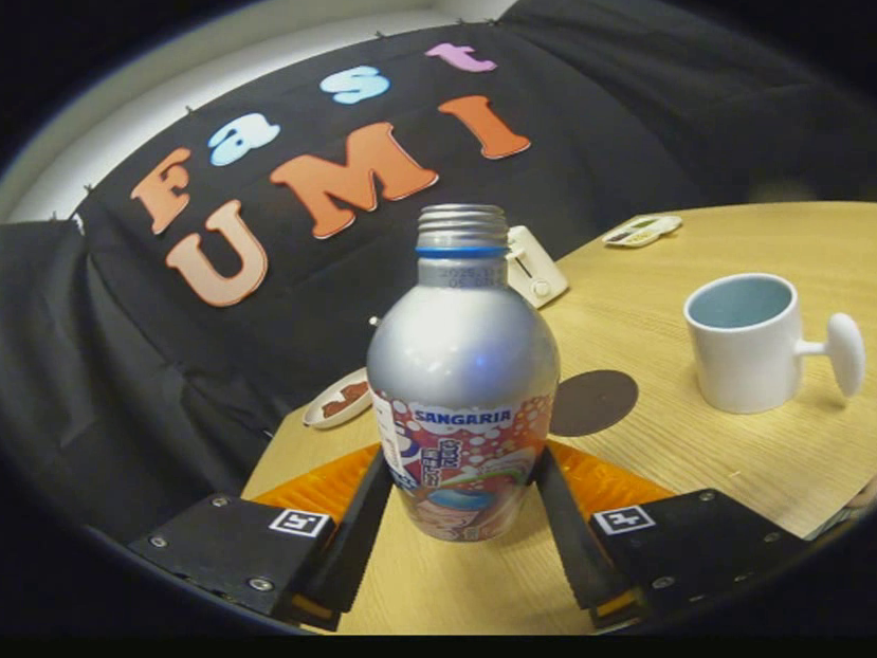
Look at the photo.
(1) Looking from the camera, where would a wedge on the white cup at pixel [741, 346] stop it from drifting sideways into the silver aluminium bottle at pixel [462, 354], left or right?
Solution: left
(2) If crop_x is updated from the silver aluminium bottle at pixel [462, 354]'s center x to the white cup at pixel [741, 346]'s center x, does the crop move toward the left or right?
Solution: right
